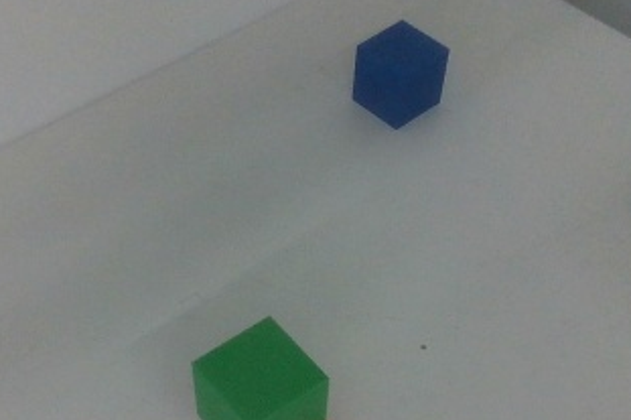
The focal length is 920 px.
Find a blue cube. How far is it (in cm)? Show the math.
Location: (400, 65)
Edge pixels: (358, 46), (439, 100)
Size in the image = √((439 - 358)² + (100 - 46)²) = 97 px
Actual size ≈ 7.5 cm
Depth = focal length × actual size / size in the image = 920 × 7.5 / 97 = 71.1 cm
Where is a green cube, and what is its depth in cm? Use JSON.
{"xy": [260, 382], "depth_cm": 44.5}
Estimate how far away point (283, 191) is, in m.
0.67
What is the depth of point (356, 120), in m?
0.71
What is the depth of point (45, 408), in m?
0.56
